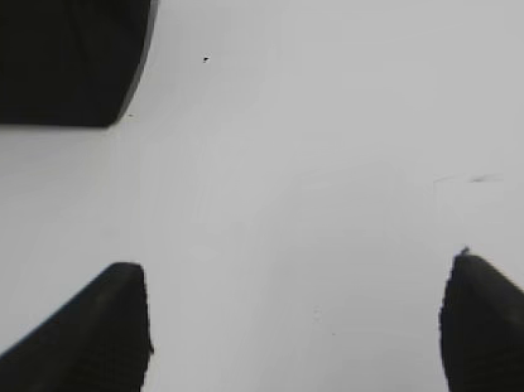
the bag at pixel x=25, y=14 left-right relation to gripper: left
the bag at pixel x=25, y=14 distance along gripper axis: 274 mm
